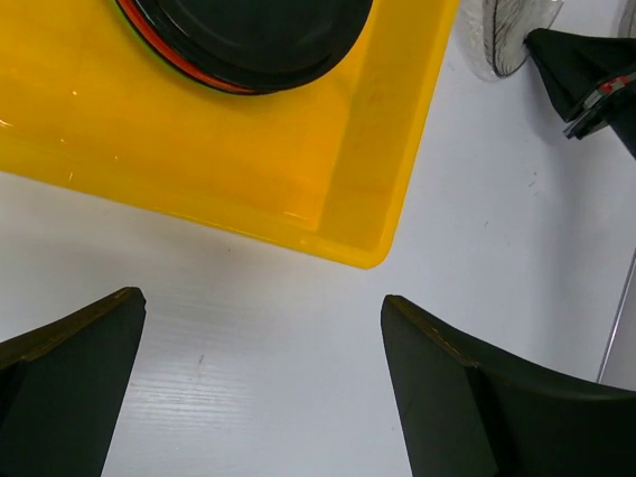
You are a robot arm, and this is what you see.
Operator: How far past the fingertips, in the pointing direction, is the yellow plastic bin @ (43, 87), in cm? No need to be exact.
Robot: 11 cm
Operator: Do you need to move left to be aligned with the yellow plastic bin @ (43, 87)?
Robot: Yes
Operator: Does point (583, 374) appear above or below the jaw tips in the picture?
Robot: Below
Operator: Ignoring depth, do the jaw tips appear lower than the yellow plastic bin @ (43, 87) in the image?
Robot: Yes
